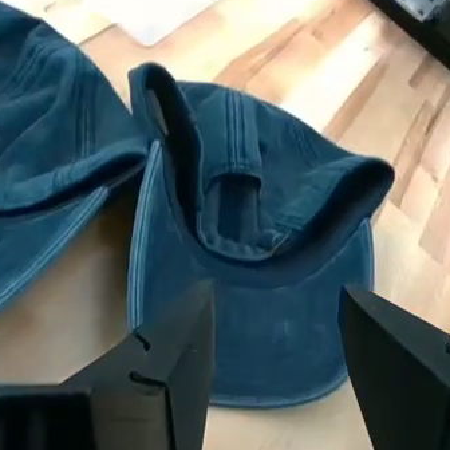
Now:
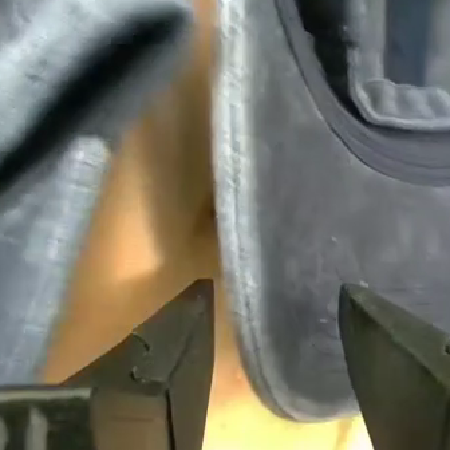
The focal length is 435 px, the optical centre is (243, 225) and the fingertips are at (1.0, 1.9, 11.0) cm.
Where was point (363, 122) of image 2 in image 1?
[203, 248]
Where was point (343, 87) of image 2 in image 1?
[194, 230]
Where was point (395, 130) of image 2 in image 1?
[219, 256]
